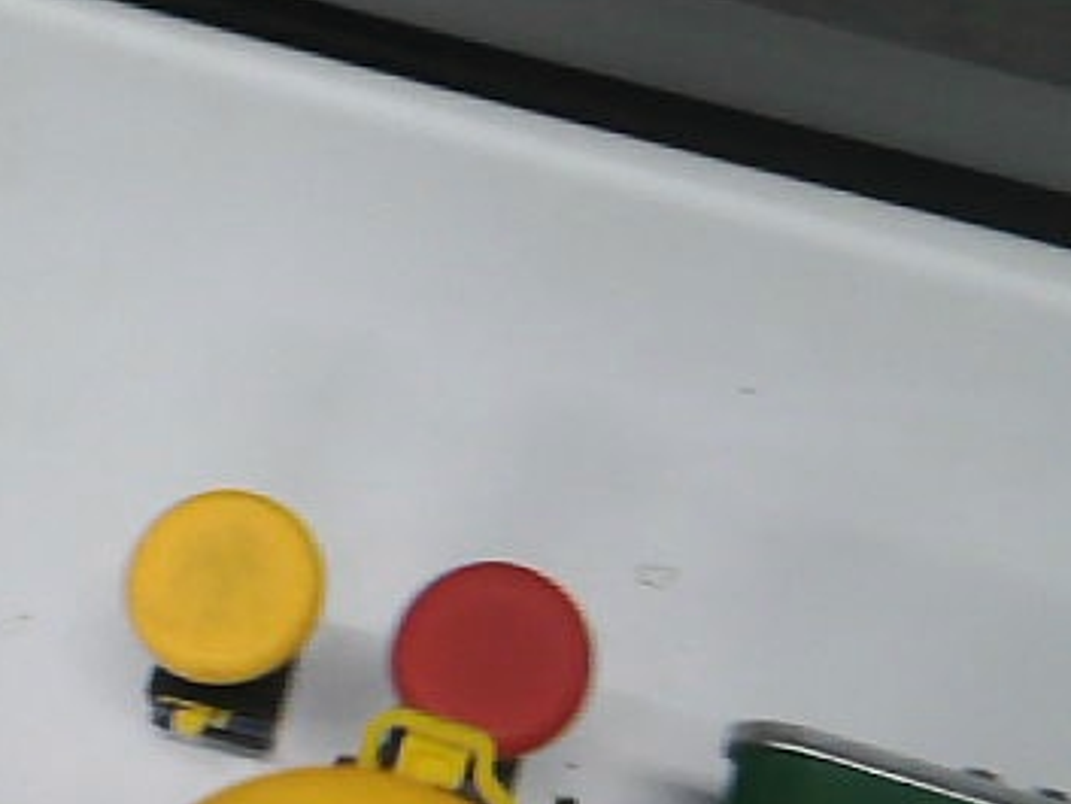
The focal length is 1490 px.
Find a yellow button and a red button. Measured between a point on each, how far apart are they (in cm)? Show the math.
Yellow button: at (229, 571), depth ≈ 28.2 cm
Red button: at (489, 647), depth ≈ 27.8 cm
Gap in the image plane ≈ 5.1 cm
Depth gap = 28.2 - 27.8 = 0.4 cm
Straight-line distance = √(gap in the image plane² + depth gap²) = √(5.1² + 0.4²) = 5.1 cm
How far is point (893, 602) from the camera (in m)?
0.353
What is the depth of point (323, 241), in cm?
38.1
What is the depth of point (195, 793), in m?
0.340
